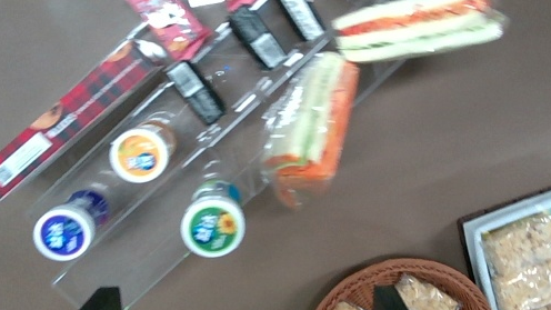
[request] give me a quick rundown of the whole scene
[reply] A clear divided tray sits at an angle on a brown surface, holding three white-lidded containers with orange, blue and green labels, plus some dark and pink packets. A long red plaid package is on the left, and two wrapped sandwiches are toward the upper right. At the bottom right there's a brown woven basket and a dark-edged tray, both with pale wrapped food in them.
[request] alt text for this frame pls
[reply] Packaged snacks and small white-lidded containers in and around a clear tray on a brown surface.
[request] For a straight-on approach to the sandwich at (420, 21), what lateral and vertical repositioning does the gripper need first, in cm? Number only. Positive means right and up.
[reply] [13.7, 13.2]
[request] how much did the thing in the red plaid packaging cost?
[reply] Can't tell what the red plaid package cost, since no price is readable in the photo.
